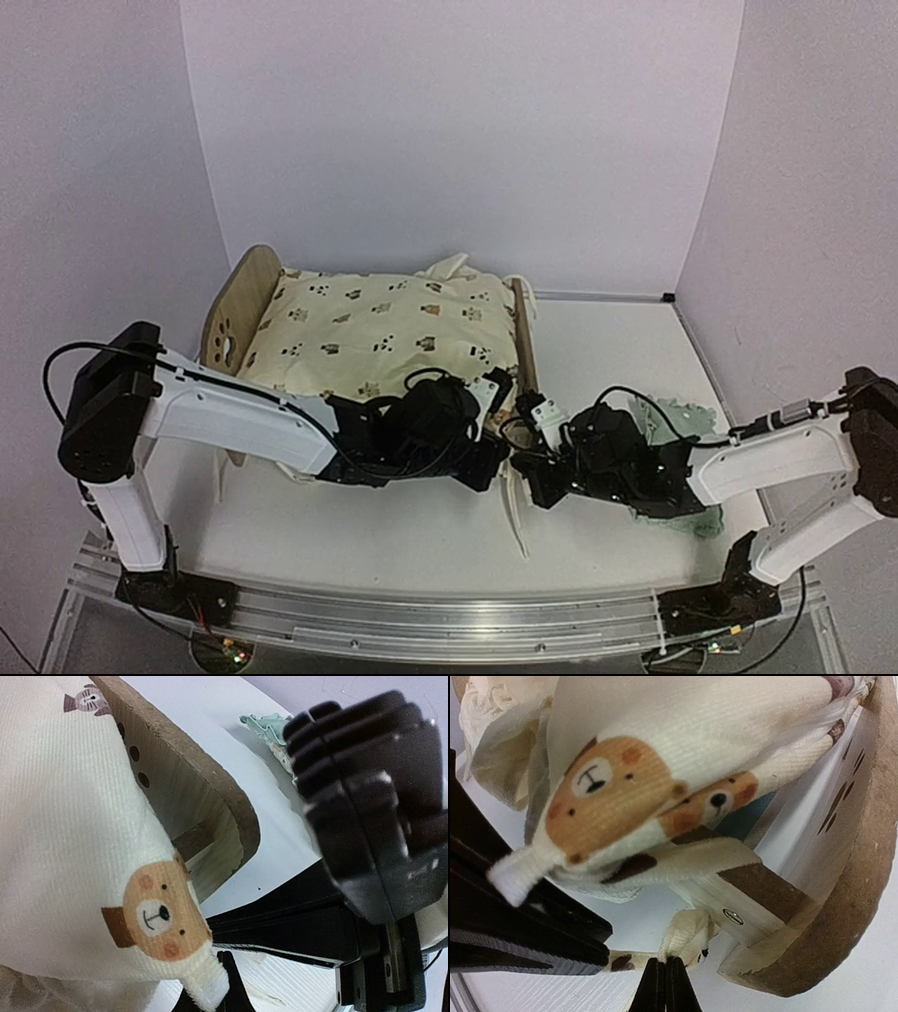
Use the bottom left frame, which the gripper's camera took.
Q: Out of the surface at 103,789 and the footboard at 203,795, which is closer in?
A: surface at 103,789
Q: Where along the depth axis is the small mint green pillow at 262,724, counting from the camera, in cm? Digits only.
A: 31.7
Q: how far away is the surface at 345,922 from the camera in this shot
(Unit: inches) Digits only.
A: 3.2
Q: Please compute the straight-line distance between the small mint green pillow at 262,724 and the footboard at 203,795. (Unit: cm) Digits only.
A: 27.2
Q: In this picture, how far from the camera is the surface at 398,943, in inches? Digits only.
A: 2.7
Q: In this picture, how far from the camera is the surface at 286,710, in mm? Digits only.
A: 463
